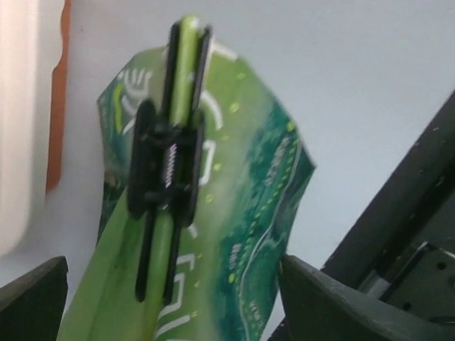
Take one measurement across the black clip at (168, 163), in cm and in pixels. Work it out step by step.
True size ≈ 2.5 cm
Opposite edges: (131, 159), (199, 167)
Size in pixels = √((199 − 131)² + (167 − 159)²) = 68 px
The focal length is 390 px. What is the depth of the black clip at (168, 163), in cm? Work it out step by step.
Distance = focal length × true size ÷ size in pixels = 390 × 2.5 ÷ 68 = 14.3 cm
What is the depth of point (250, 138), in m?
0.172
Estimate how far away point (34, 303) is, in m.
0.109
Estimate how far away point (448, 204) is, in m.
0.293
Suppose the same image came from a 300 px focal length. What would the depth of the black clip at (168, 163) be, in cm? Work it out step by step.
Distance = focal length × true size ÷ size in pixels = 300 × 2.5 ÷ 68 = 11.0 cm
